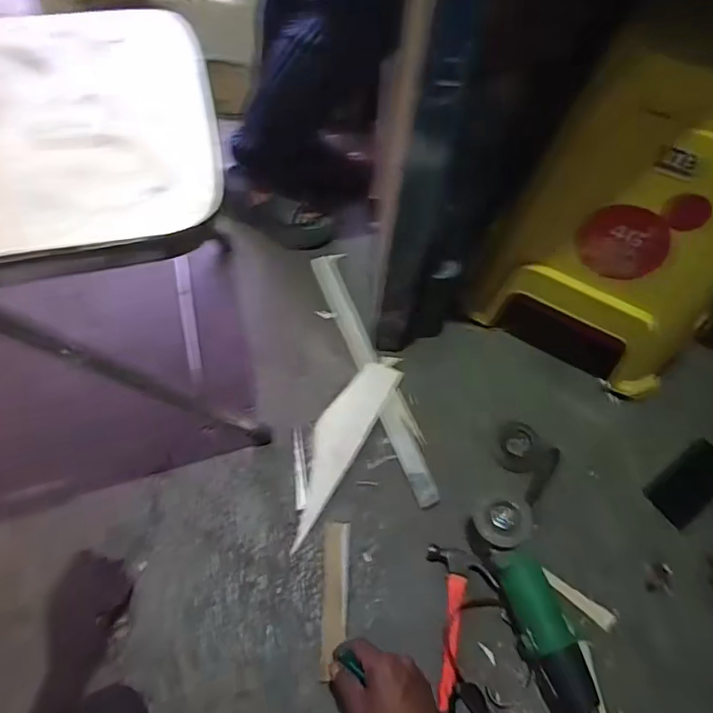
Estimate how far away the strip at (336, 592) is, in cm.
67.5
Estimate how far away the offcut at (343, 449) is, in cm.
78.1
